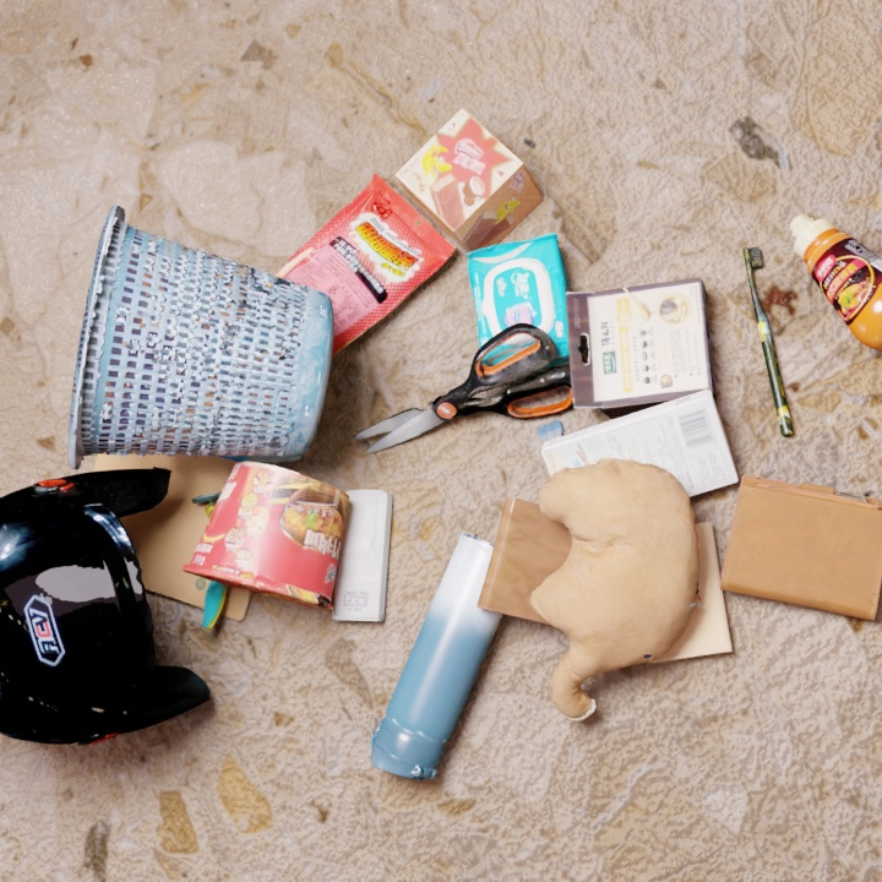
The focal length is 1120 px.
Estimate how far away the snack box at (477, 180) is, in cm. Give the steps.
Edge pixels: (427, 140), (512, 229)
True size parallel to the image plane ~ 12.0 cm
Size in the image = sqrt((512 - 427)**2 + (229 - 140)**2) = 123 px
Distance = focal length * true size / size in the image = 1120 * 12.0 / 123 = 109.3 cm
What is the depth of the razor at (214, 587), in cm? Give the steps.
Edge pixels: (205, 494), (215, 627)
True size parallel to the image plane ~ 12.8 cm
Size in the image = sqrt((215 - 205)**2 + (627 - 494)**2) = 133 px
Distance = focal length * true size / size in the image = 1120 * 12.8 / 133 = 107.8 cm
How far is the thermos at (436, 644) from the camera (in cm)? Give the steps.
Edge pixels: (491, 543), (394, 775)
True size parallel to the image plane ~ 22.3 cm
Size in the image = sqrt((491 - 394)**2 + (775 - 543)**2) = 251 px
Distance = focal length * true size / size in the image = 1120 * 22.3 / 251 = 99.5 cm
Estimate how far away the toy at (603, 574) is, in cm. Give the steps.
Edge pixels: (593, 463), (593, 713)
True size parallel to the image plane ~ 21.0 cm
Size in the image = 713 - 463 = 250 px
Distance = focal length * true size / size in the image = 1120 * 21.0 / 250 = 94.1 cm
